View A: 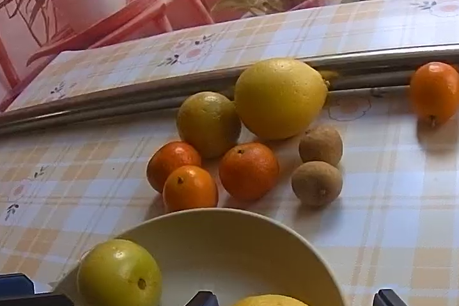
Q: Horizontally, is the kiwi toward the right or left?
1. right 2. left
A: 1
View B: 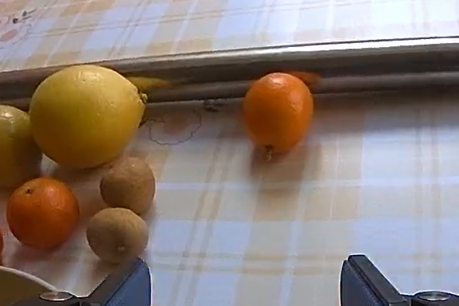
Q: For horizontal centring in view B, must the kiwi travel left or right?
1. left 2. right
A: 2
